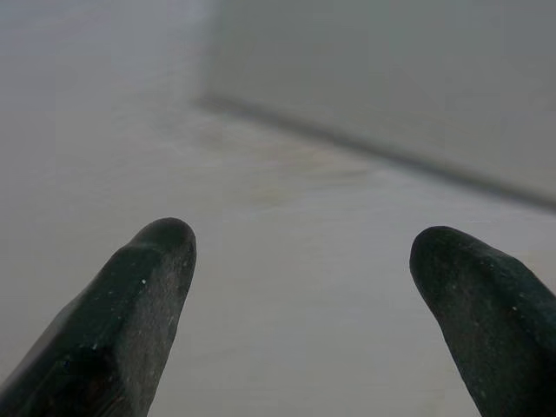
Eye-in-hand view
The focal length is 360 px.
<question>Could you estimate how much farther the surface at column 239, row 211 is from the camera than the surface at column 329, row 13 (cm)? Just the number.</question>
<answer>5.5</answer>
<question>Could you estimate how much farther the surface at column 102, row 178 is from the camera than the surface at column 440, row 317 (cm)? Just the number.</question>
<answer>10.2</answer>
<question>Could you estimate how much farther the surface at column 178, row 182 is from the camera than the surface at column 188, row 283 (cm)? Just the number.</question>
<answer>9.7</answer>
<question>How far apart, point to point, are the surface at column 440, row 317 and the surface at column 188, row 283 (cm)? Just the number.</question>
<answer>6.7</answer>
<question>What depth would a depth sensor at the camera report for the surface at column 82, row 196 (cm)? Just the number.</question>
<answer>19.5</answer>
